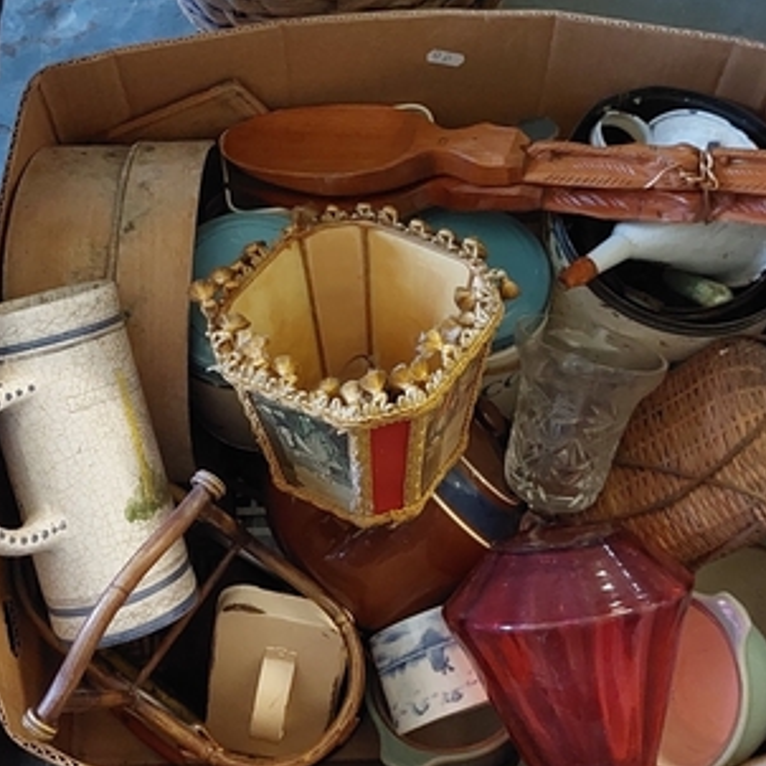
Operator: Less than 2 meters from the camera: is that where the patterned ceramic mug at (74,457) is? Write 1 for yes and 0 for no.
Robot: 1
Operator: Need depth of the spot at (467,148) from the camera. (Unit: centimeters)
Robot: around 132.3 centimeters
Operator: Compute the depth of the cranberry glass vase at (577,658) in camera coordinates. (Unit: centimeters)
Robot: around 120.3 centimeters
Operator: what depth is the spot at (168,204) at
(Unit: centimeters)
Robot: around 129.6 centimeters
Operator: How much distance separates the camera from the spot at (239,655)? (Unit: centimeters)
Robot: around 127.4 centimeters
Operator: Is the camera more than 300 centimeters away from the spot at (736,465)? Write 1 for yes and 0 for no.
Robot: 0
